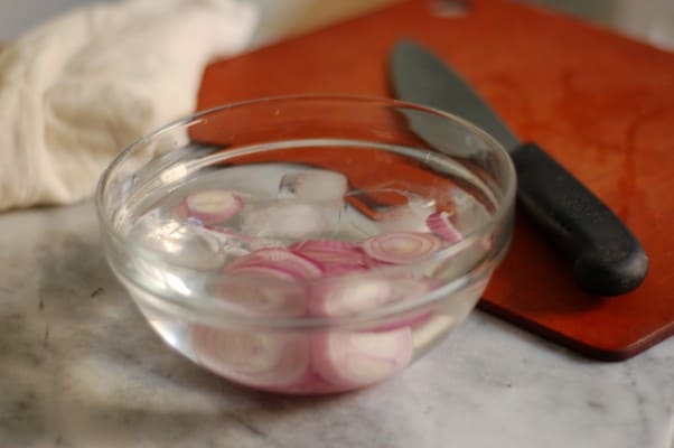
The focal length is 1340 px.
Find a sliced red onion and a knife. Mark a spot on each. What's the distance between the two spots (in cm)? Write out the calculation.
Sliced red onion: at (254, 357), depth ~ 49.4 cm
Knife: at (535, 179), depth ~ 60.8 cm
Difference in the image plane ~ 13.9 cm
Depth difference = 60.8 - 49.4 = 11.4 cm
Distance = sqrt(difference in the image plane**2 + depth difference**2) = sqrt(13.9**2 + 11.4**2) = 18.0 cm
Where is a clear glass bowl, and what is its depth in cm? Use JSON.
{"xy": [308, 234], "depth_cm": 58.2}
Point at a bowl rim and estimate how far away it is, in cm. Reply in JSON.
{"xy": [302, 319], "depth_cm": 47.9}
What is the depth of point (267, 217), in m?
0.590
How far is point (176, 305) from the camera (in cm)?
49.0
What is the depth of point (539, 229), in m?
0.606
